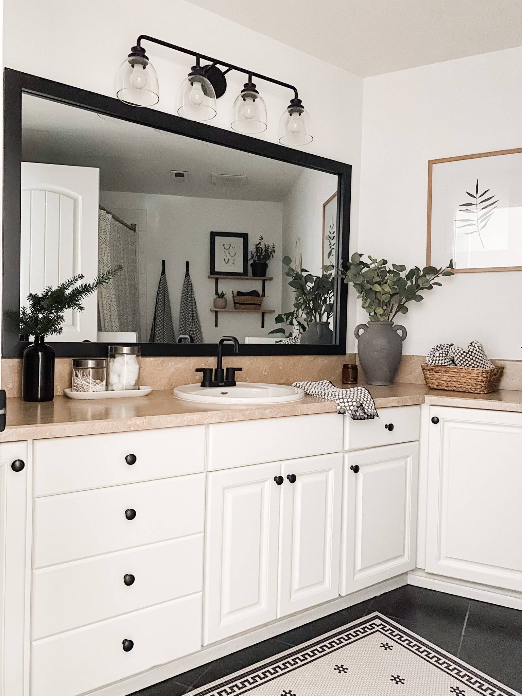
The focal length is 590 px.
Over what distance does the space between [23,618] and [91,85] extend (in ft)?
5.67

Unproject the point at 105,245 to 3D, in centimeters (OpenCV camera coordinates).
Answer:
(-57, -37, 215)

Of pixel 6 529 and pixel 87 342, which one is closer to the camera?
pixel 6 529

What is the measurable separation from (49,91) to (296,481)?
157cm

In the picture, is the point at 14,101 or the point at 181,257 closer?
the point at 14,101

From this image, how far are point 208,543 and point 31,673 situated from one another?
0.57 metres

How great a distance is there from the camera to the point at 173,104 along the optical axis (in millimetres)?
2330

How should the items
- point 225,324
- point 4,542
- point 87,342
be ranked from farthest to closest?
point 225,324 → point 87,342 → point 4,542

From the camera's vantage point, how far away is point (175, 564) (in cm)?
173

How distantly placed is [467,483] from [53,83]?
2.13 meters

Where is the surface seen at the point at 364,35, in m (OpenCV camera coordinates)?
(0.46, -1.39, 2.62)

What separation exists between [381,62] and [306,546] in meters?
2.28

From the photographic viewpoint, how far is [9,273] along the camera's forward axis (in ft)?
6.31

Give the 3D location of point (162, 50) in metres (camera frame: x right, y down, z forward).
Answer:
(-0.38, -1.16, 2.28)

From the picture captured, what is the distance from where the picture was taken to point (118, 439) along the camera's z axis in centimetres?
160

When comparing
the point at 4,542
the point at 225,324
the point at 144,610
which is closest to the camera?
the point at 4,542

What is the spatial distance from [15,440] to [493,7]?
2.40 meters

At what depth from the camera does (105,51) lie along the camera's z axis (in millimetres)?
2123

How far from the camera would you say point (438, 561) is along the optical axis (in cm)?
241

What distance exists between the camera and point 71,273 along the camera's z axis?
2.07 metres

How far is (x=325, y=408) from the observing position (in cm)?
208

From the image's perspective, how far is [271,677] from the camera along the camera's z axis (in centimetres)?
183

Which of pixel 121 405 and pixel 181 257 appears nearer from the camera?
pixel 121 405
